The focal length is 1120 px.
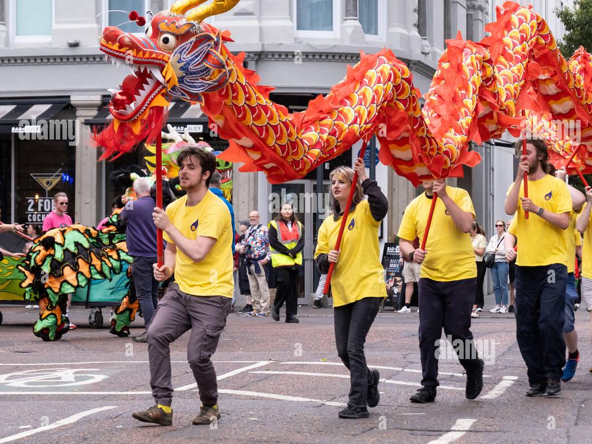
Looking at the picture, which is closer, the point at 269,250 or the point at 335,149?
the point at 335,149

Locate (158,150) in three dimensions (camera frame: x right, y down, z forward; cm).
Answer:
(-90, -47, 731)

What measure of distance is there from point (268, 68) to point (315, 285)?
4553mm

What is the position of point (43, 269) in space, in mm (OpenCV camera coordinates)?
(-3225, 603, 14239)

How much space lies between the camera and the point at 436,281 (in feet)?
28.4

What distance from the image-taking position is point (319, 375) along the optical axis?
10411 mm

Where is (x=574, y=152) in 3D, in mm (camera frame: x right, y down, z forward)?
(2755, -691, 11053)

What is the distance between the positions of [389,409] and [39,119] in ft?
49.2

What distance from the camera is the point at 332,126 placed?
7926 millimetres

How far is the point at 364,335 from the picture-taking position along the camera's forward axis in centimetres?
795

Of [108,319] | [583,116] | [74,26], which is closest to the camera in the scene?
[583,116]

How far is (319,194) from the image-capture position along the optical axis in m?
22.8

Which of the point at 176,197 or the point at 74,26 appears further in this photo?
the point at 74,26

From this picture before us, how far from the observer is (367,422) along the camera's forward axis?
773cm

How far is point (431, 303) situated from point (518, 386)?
1573 millimetres

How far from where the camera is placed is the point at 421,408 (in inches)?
333

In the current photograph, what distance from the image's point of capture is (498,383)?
9.95 metres

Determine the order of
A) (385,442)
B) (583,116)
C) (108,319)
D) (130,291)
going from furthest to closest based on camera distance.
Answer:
(108,319) → (130,291) → (583,116) → (385,442)

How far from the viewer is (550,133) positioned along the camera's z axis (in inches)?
423

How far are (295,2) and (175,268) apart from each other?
15.8 metres

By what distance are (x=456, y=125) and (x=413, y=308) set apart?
13287 mm

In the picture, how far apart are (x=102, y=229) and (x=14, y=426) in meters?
7.22

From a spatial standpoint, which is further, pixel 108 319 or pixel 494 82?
pixel 108 319
